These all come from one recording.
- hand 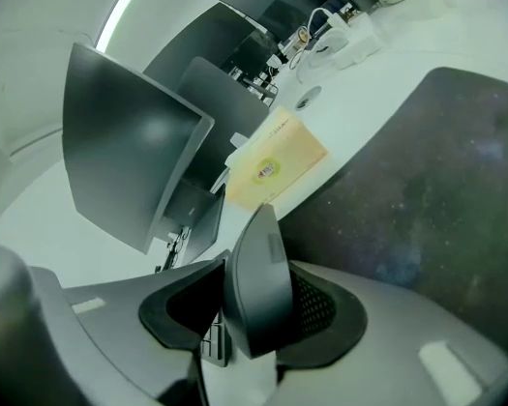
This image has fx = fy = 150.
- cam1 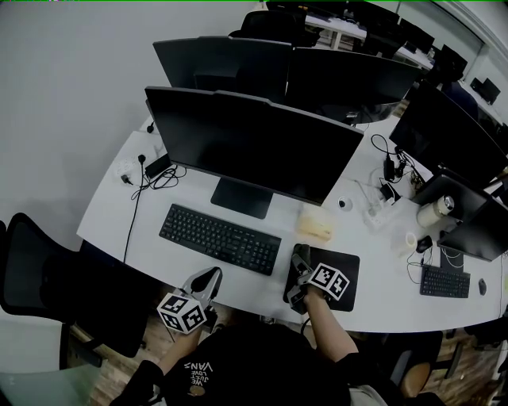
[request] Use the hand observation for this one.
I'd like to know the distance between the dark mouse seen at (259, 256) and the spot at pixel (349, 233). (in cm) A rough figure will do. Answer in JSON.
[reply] {"estimate_cm": 6}
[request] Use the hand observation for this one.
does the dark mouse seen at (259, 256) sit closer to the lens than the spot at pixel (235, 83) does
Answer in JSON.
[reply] {"estimate": true}
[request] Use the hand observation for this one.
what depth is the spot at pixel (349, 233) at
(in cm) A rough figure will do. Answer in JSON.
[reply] {"estimate_cm": 9}
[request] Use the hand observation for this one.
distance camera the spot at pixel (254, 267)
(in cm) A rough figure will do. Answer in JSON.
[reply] {"estimate_cm": 9}
